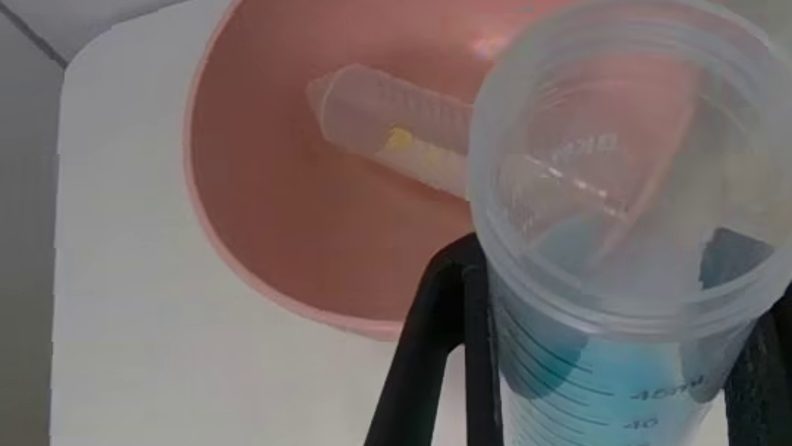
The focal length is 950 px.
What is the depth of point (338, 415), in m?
0.319
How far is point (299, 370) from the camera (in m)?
0.330
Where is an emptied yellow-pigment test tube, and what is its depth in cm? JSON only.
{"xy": [395, 131], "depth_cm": 29.8}
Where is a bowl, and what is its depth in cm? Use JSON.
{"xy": [301, 145], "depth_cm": 31.2}
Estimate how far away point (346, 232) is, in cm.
31.3
